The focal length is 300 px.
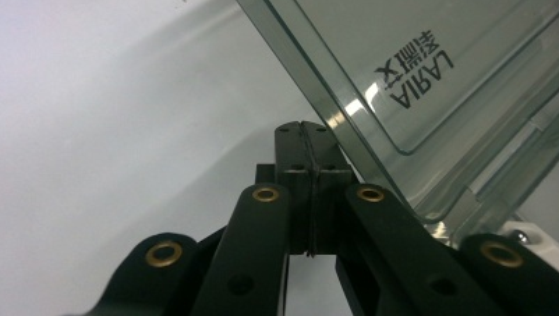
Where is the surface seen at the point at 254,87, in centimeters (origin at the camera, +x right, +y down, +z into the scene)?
(-1.0, -2.8, 11.9)

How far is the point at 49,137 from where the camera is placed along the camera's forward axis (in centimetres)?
10.3

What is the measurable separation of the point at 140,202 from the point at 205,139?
3.1 centimetres

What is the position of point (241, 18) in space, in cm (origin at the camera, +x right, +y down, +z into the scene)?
(-1.6, -5.8, 12.6)

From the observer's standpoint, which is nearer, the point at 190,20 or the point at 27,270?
the point at 27,270

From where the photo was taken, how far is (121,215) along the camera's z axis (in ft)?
0.33

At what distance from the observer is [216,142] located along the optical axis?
0.11 meters

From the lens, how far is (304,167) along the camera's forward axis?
83 mm

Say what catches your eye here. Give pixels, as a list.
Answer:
- lid (416, 77)

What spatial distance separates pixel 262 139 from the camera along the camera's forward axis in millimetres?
114

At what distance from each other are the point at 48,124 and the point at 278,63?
0.277 feet

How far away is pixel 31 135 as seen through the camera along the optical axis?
0.336ft

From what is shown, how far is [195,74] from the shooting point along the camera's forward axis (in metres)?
0.12

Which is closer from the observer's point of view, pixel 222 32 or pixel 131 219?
pixel 131 219

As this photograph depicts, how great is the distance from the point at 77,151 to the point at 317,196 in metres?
0.08

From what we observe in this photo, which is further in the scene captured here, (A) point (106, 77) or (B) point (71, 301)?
(A) point (106, 77)

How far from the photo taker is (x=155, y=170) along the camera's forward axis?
10.5 centimetres

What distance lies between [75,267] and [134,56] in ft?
0.25
